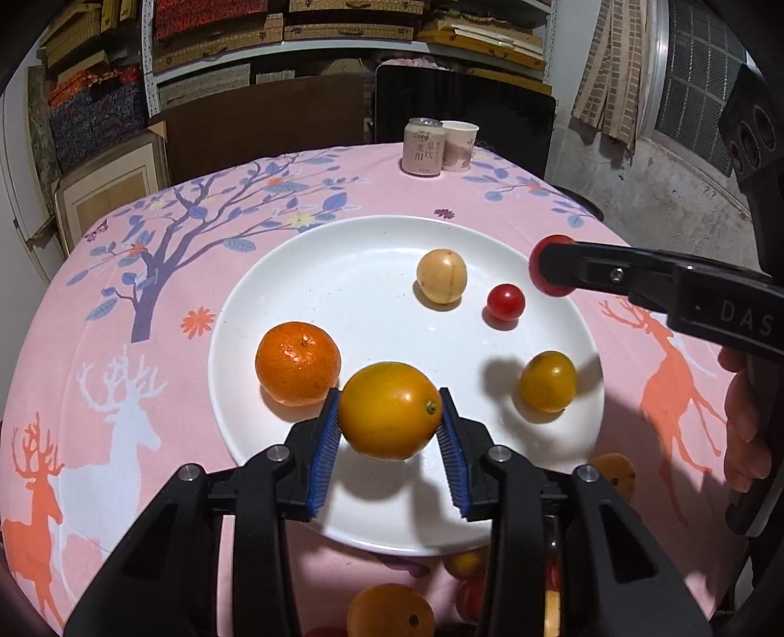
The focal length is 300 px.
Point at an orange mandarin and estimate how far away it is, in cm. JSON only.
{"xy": [297, 363], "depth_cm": 14.5}
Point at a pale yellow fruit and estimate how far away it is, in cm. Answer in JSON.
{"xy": [440, 276], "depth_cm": 21.4}
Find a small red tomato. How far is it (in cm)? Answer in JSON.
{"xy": [505, 302], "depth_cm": 20.8}
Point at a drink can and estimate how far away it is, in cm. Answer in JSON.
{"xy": [423, 146], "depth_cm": 40.0}
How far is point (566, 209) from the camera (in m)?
0.395
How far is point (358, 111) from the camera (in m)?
1.034
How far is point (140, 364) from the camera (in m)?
0.181
